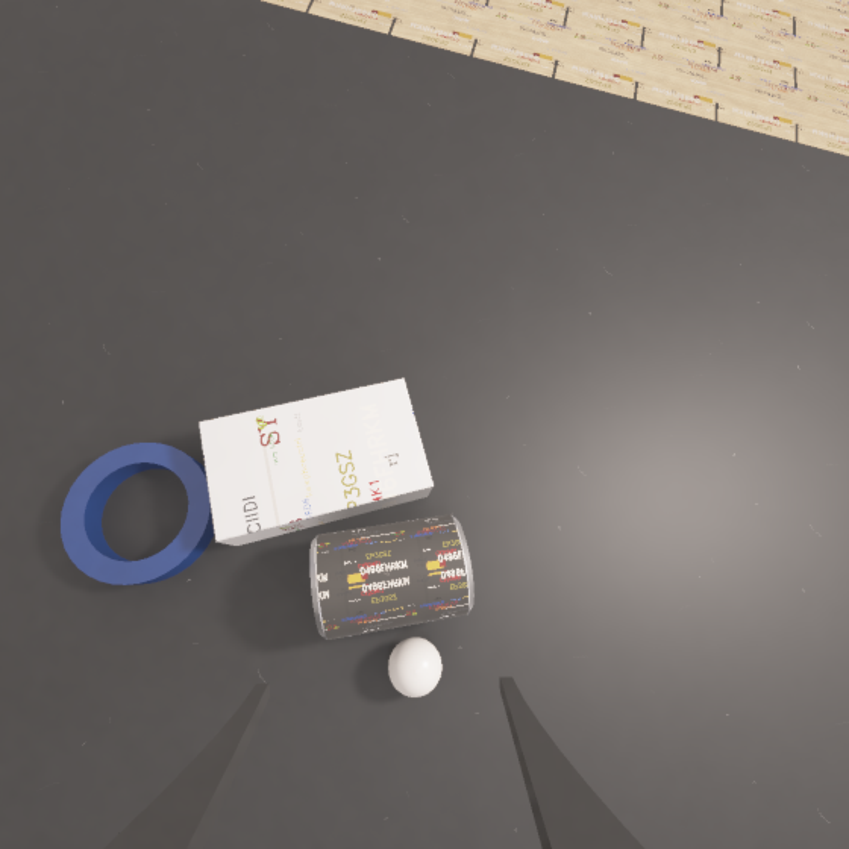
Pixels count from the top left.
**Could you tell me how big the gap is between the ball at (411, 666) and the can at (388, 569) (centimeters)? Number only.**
1.3

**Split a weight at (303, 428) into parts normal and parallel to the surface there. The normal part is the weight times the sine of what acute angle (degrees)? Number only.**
90

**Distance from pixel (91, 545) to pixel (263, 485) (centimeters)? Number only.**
13.8

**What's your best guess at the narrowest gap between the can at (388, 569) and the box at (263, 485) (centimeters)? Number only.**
1.2

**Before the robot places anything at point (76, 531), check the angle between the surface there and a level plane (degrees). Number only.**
2

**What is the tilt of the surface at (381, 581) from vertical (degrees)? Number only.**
85

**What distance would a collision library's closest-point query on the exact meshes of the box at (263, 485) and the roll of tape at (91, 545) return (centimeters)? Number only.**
0.8

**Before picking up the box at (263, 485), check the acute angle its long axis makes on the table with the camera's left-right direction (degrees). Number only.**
15

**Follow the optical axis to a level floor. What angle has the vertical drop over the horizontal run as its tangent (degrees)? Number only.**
72

